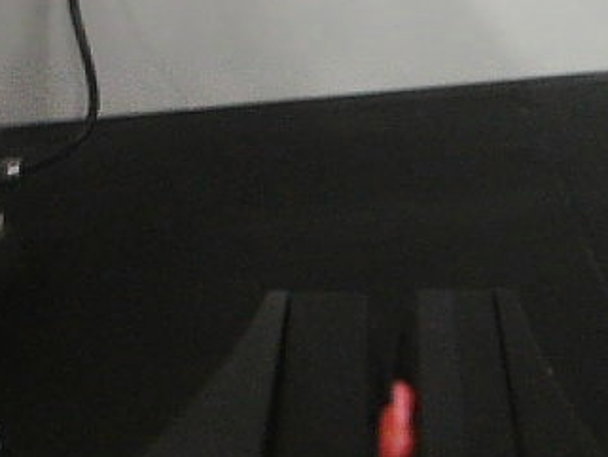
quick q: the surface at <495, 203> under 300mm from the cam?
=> no
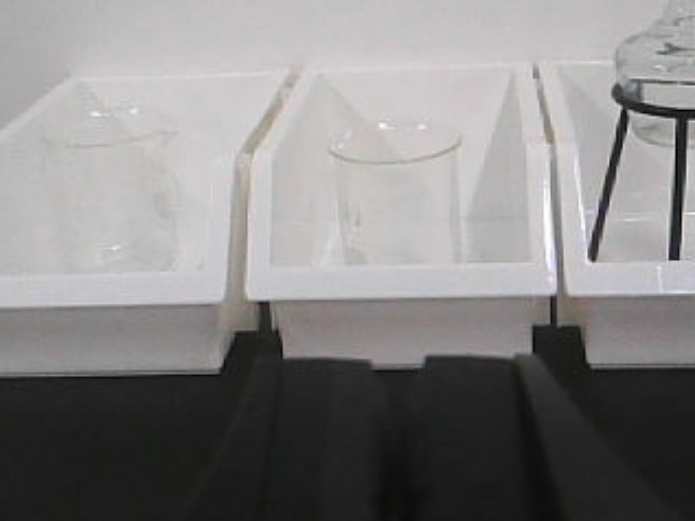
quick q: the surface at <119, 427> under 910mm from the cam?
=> yes
